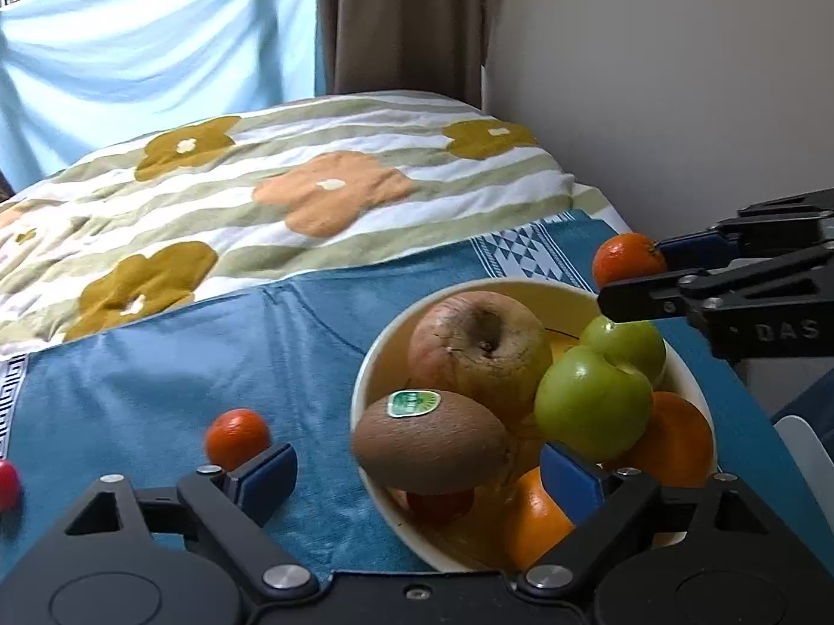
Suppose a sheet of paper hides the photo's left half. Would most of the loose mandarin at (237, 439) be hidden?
yes
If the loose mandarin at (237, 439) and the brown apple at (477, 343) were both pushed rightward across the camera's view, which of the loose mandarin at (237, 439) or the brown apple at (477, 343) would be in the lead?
the brown apple
